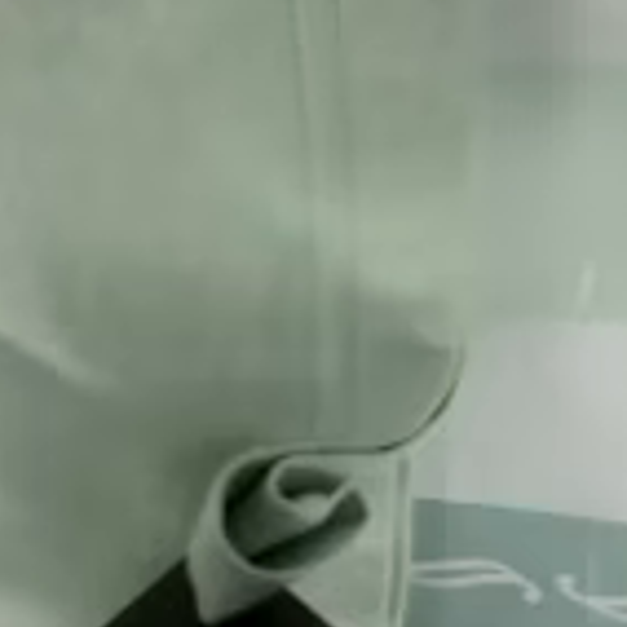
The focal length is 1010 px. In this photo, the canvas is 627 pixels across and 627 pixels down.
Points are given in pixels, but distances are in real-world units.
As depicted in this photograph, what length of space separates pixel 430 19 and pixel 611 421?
0.071 meters

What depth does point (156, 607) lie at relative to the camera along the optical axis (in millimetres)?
159

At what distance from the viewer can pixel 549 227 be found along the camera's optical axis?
0.151 m

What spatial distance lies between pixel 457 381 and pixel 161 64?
70 mm

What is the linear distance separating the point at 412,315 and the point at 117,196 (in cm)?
5.1

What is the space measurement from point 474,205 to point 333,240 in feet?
0.072

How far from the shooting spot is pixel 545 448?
0.175 meters

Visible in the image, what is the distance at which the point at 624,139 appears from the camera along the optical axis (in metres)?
0.141

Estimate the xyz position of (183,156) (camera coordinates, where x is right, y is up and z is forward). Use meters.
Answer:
(-0.020, 0.024, 0.158)

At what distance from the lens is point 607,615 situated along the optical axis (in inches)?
7.60

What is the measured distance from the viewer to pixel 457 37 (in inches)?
5.58

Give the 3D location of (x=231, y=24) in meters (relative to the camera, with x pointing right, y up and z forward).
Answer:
(-0.012, 0.041, 0.147)

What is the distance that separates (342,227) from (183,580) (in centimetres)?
6.7

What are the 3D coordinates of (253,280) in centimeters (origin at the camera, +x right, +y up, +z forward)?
(-1.0, 0.5, 16.6)

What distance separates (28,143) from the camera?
16.0 cm

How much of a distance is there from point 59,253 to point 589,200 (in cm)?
8.4

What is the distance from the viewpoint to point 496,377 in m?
0.169

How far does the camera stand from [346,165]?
6.08 inches
